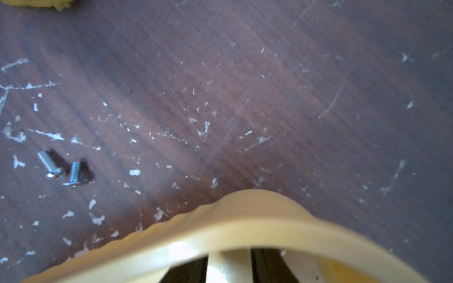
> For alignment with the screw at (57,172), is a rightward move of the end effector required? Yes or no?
no
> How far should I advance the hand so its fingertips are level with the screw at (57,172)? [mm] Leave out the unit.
26
